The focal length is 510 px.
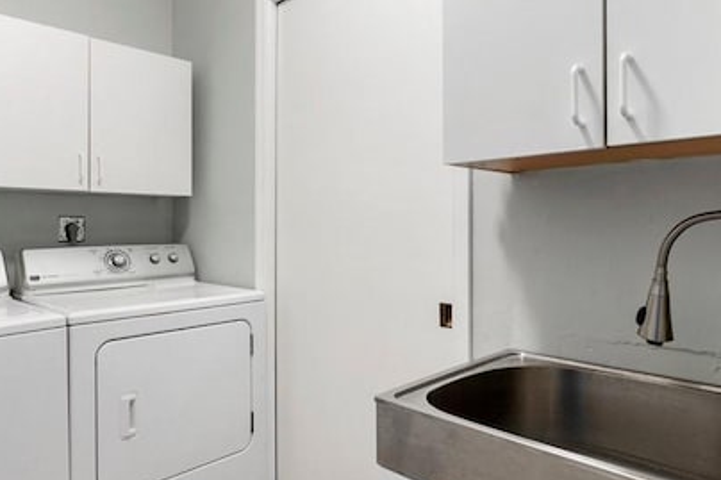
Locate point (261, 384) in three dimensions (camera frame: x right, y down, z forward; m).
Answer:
(-0.43, 0.62, 2.18)

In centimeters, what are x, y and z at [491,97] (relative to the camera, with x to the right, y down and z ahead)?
(28, -32, 118)

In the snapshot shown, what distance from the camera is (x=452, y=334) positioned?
1.66 m

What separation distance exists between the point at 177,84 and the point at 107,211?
730mm

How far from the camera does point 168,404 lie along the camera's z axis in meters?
1.81

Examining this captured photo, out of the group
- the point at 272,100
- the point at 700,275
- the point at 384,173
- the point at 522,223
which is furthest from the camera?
the point at 272,100

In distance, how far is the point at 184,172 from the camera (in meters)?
2.37

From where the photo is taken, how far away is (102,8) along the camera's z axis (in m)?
2.39

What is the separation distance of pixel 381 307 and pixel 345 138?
25.2 inches

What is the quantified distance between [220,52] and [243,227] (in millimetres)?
872

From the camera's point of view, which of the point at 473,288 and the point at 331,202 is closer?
the point at 473,288

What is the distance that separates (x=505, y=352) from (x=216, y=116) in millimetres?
1700

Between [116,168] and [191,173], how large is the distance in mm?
434

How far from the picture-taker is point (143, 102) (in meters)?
2.20

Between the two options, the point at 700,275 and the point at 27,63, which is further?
the point at 27,63

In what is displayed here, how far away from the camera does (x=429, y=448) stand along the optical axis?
1052 millimetres

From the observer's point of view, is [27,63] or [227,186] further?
[227,186]

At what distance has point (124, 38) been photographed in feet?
8.12

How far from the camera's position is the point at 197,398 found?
190cm

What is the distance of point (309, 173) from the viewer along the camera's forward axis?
2074mm

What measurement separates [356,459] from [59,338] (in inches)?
44.5

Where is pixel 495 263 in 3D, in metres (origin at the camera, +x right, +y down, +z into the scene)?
(0.38, 0.06, 1.56)

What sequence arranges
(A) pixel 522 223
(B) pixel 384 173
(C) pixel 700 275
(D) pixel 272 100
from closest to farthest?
1. (C) pixel 700 275
2. (A) pixel 522 223
3. (B) pixel 384 173
4. (D) pixel 272 100
